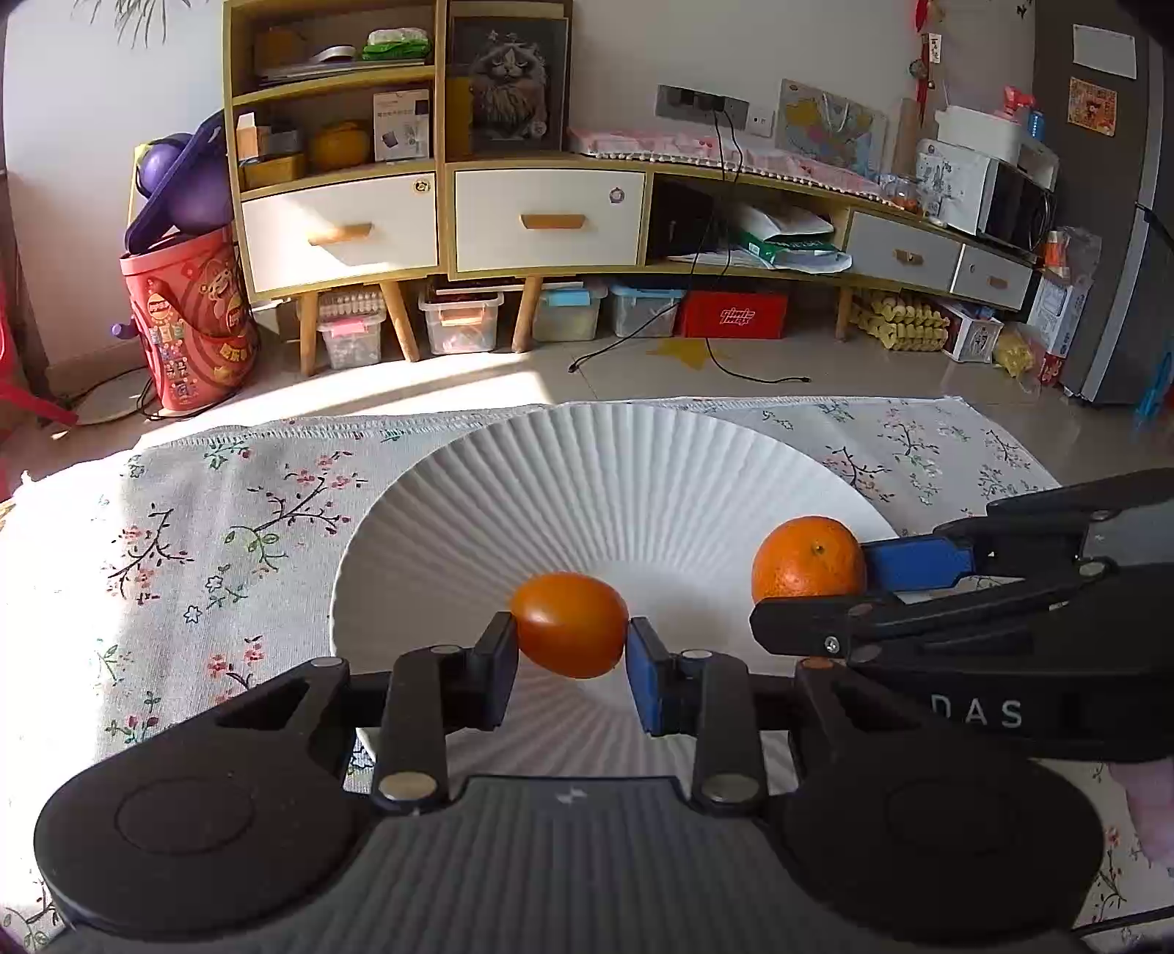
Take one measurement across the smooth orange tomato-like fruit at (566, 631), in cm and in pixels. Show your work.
Physical size ≈ 2.9 cm
Opposite edges: (559, 675), (576, 572)
Apparent size = sqrt((576 - 559)^2 + (675 - 572)^2) = 104 px
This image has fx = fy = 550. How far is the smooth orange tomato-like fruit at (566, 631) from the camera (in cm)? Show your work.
Depth = focal length * physical size / apparent size = 550 * 2.9 / 104 = 15.3 cm
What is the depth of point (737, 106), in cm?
104.0
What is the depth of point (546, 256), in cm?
95.4
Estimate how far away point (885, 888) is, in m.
0.04
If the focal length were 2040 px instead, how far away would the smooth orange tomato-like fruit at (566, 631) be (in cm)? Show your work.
Depth = focal length * physical size / apparent size = 2040 * 2.9 / 104 = 56.9 cm
